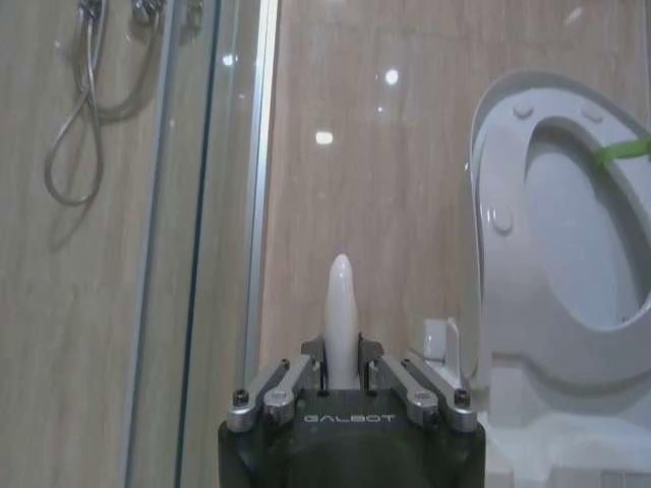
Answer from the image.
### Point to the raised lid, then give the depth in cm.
(492,173), 58.3 cm

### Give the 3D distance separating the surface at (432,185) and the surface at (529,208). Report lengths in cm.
29.3

